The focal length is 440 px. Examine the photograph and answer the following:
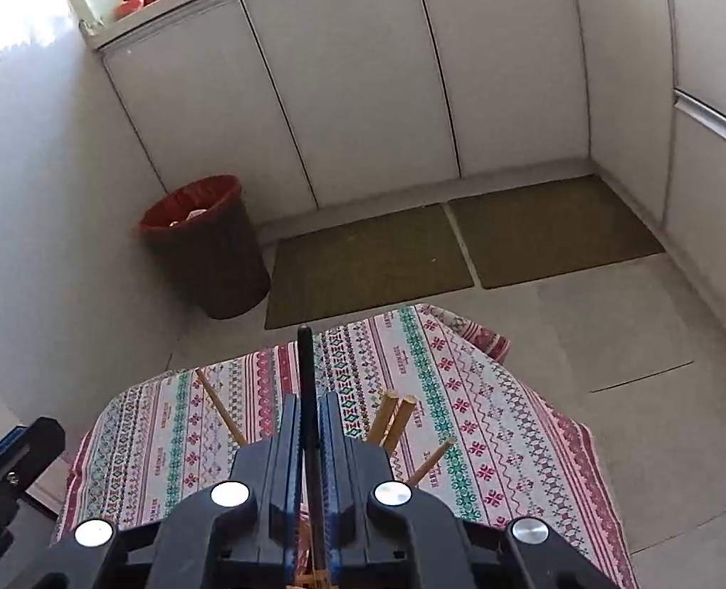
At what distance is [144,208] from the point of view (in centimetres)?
99.5

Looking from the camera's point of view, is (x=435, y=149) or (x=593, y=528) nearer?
(x=593, y=528)

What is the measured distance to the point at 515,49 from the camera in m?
0.902

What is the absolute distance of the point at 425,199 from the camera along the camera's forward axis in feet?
3.913

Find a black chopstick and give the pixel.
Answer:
(307, 380)

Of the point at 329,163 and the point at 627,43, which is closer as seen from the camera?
the point at 627,43

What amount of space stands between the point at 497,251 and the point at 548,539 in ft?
3.279

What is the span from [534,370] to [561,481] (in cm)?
42.4

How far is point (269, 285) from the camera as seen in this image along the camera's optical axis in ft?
3.672

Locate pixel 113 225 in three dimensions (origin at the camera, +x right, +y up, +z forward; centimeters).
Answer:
(-55.1, 15.7, 85.7)

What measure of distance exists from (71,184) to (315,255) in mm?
656

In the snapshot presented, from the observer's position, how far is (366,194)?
117.2 cm

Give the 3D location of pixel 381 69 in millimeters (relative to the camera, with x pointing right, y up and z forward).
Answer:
(56, 529, 939)

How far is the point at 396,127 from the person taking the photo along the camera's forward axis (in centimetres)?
104.3

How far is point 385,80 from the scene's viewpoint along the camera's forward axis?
958 mm

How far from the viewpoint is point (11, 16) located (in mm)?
526

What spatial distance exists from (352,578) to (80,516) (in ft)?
1.746

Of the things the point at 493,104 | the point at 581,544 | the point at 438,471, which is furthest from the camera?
the point at 493,104
